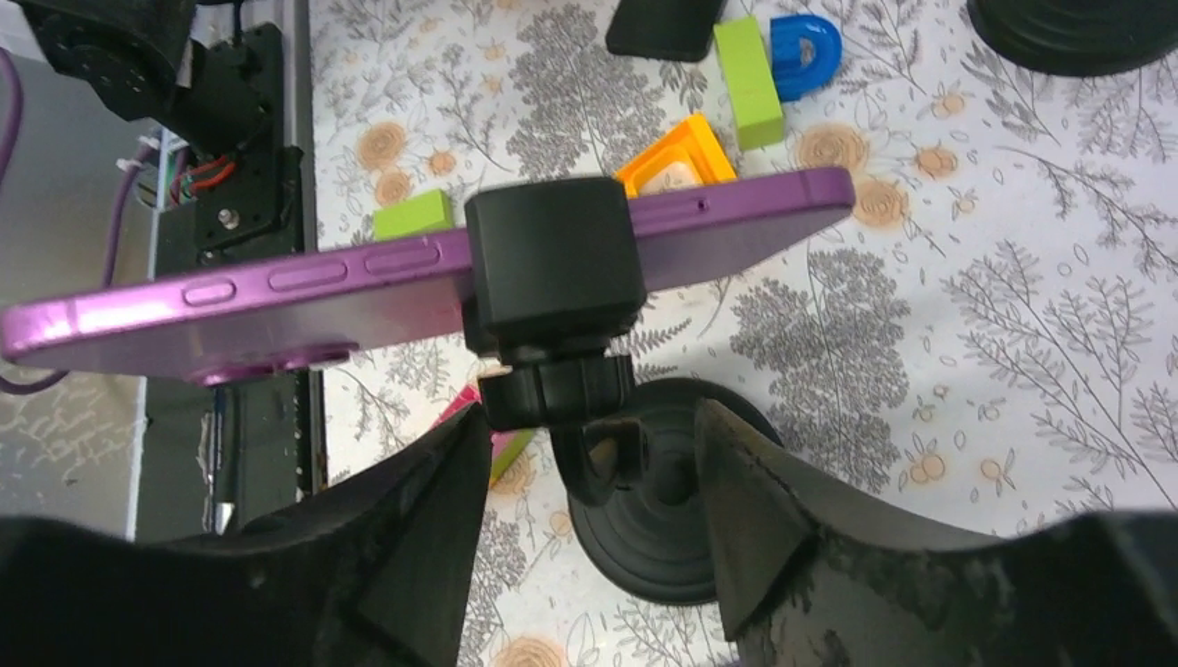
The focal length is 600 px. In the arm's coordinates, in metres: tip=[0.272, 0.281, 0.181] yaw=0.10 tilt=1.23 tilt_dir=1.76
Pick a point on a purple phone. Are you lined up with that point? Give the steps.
Purple phone: at (259, 318)
Spot straight below the gripper: (591, 414)
Offset right in the picture ≈ -0.036 m
Offset up in the picture ≈ 0.002 m
Picture right, in the arm's axes = (cos(yaw), sin(yaw)) = (cos(0.10), sin(0.10)) = (0.995, 0.100)
Picture up, in the arm's axes = (-sin(yaw), cos(yaw)) = (-0.100, 0.995)
Move = offset right × picture right + offset up × picture up = -0.036 × (0.995, 0.100) + 0.002 × (-0.100, 0.995) = (-0.036, -0.002) m
Goal = tip + move = (0.272, 0.281) + (-0.036, -0.002) = (0.236, 0.279) m
Length of the move = √((-0.036)² + (-0.002)²) = 0.036 m
Lined up (within 0.02 m)? 0.036 ≥ 0.02, so no
